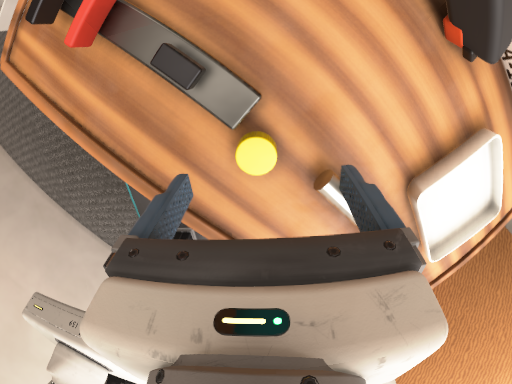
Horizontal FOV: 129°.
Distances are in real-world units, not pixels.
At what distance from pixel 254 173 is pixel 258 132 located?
3.2cm

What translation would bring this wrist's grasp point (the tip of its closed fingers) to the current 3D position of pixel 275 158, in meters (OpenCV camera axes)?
(0.008, -0.017, 0.006)

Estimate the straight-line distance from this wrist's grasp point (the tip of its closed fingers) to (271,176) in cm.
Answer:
3.3

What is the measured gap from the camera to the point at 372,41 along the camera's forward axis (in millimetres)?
130

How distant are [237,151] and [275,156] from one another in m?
0.03

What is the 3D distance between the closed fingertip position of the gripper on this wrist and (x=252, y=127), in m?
0.04

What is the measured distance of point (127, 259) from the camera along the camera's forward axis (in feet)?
0.23

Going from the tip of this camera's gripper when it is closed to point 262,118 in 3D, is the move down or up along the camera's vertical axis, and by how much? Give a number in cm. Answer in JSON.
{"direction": "up", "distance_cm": 4.8}

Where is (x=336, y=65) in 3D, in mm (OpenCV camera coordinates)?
(60, -94, 144)

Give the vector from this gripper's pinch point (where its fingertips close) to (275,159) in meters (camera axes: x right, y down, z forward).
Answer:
(0.008, -0.016, 0.006)

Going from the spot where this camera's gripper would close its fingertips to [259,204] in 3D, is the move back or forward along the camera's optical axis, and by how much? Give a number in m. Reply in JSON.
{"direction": "forward", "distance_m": 0.047}

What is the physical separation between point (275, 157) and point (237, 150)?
0.03 metres

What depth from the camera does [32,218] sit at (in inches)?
43.14

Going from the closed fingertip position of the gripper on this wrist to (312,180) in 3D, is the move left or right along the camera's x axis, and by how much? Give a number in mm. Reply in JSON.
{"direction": "right", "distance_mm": 43}

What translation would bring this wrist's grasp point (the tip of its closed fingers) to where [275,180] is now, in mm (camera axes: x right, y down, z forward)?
(11, -2, 33)

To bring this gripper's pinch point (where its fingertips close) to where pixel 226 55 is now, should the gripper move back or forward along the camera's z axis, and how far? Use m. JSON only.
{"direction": "back", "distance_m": 0.019}

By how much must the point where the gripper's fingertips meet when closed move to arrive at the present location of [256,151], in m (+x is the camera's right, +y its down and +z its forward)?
(-0.006, -0.022, 0.003)

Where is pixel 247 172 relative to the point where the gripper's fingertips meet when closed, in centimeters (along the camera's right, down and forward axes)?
(-1.3, -0.7, 1.3)

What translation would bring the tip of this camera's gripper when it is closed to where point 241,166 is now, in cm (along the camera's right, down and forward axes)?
(-1.7, -1.1, 1.0)

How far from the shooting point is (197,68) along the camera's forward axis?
0.411ft
